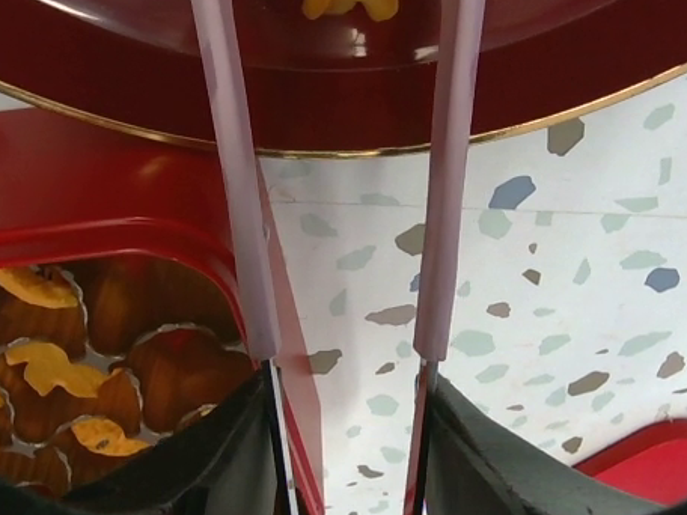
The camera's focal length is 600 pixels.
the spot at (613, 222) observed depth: 20.3 cm
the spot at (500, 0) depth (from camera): 14.7 cm
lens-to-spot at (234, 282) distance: 13.4 cm
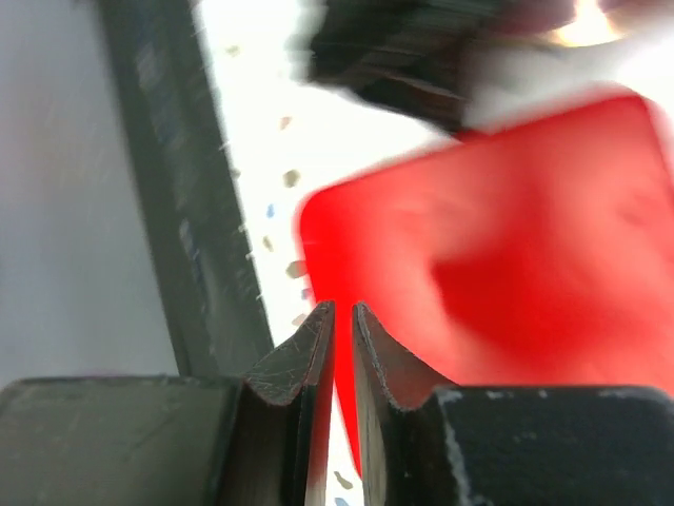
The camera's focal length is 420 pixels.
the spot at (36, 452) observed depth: 3.0 cm
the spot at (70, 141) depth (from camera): 40.6 cm
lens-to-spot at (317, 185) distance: 30.6 cm
